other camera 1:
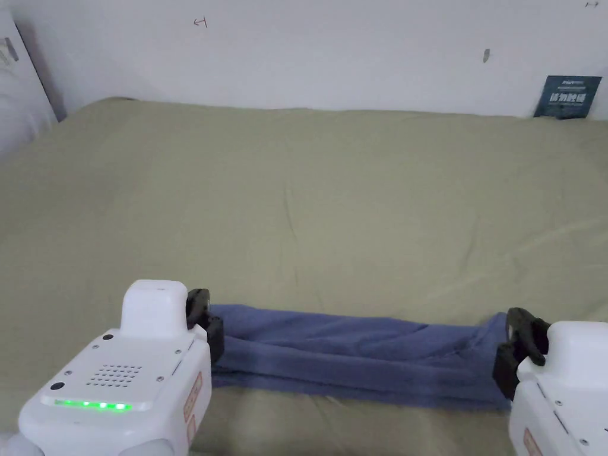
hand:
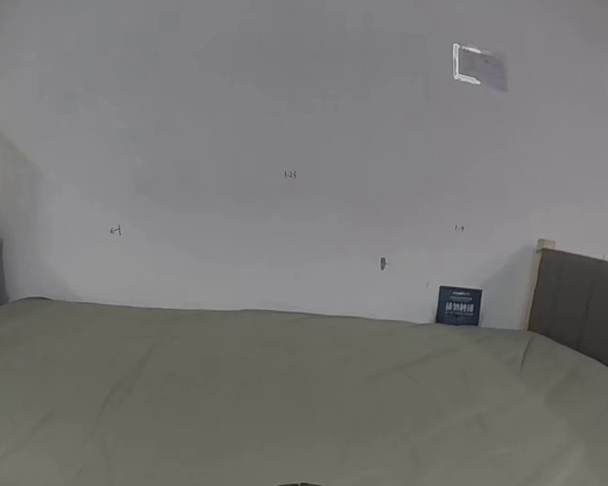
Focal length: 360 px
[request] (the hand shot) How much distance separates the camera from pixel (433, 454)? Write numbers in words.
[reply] Forty-two centimetres
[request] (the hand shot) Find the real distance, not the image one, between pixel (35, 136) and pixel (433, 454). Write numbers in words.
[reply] One hundred seventy-three centimetres
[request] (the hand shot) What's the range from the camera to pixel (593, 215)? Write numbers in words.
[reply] One hundred twenty-two centimetres
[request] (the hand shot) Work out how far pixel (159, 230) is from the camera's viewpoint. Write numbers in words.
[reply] One hundred twenty-five centimetres
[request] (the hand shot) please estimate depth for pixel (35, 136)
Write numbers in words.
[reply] One hundred twenty-four centimetres
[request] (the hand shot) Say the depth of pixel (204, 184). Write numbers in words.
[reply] One hundred twenty-four centimetres
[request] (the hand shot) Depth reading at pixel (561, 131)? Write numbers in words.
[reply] One hundred twenty-one centimetres
